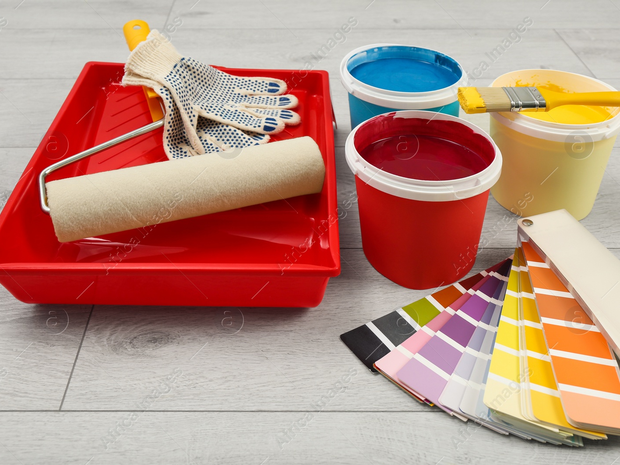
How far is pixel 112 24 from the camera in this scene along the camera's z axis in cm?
149

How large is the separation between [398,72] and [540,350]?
19.8 inches

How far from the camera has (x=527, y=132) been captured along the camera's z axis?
2.27ft

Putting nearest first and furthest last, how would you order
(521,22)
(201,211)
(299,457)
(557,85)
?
1. (299,457)
2. (201,211)
3. (557,85)
4. (521,22)

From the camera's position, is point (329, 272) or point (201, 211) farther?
point (201, 211)

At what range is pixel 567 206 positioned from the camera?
771mm

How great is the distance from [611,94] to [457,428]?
19.1 inches

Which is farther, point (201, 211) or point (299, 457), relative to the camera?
point (201, 211)

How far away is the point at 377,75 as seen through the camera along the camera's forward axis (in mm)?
851

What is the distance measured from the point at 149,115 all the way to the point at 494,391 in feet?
2.35

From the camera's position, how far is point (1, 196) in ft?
2.80

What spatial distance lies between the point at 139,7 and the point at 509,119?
1.30 m

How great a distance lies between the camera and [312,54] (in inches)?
52.4

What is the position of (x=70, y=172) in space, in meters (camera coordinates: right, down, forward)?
(-0.36, -0.09, 0.78)

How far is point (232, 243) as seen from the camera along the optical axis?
0.69 m

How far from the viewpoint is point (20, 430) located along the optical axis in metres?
0.55

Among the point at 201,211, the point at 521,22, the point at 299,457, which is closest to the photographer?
the point at 299,457

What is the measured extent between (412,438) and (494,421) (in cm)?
8

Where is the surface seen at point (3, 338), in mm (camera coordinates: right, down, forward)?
(-374, 129, 637)

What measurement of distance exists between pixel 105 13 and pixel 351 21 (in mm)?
733

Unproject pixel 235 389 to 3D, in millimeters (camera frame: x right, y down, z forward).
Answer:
(-83, 176, 584)

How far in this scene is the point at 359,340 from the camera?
2.05ft

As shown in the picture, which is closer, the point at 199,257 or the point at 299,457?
the point at 299,457
